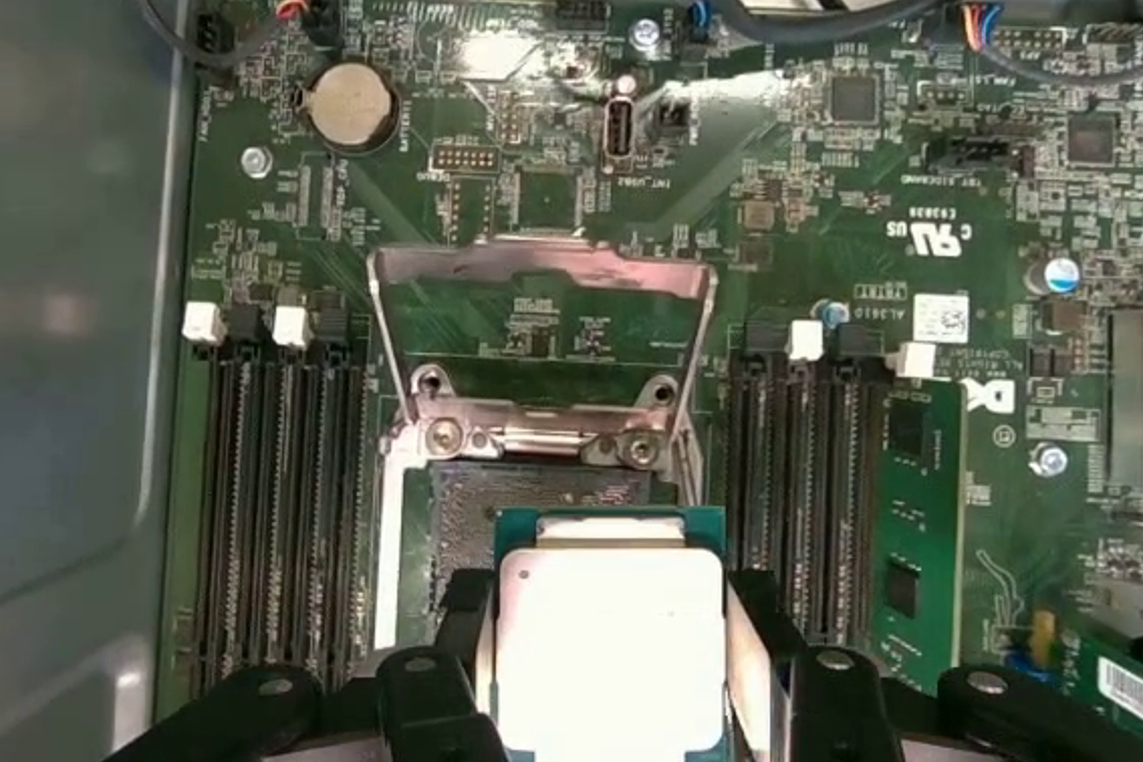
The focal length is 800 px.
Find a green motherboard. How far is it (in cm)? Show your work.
Position in the image: (823, 279)
Edges: (185, 353), (1114, 361)
Size in pixels = √((1114 − 185)² + (361 − 353)²) = 929 px
True size ≈ 21.9 cm
Distance from the camera = focal length × true size ÷ size in pixels = 800 × 21.9 ÷ 929 = 18.9 cm
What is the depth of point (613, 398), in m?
0.192
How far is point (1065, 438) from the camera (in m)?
0.190
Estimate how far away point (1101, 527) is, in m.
0.188
